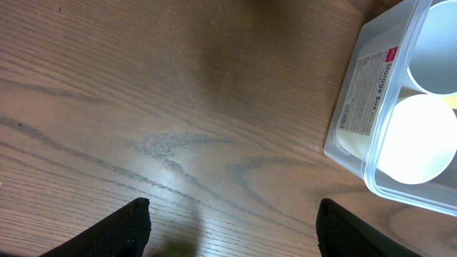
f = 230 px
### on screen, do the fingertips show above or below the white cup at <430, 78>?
below

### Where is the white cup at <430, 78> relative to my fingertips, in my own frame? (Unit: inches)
right: 7.1, up: 0.9, forward: 5.4

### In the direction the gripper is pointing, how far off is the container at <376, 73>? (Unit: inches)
5.8

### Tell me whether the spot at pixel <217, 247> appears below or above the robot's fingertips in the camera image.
below

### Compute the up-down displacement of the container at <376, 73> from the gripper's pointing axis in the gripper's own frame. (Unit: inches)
up: 1.0

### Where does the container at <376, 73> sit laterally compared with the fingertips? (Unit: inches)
right: 5.3

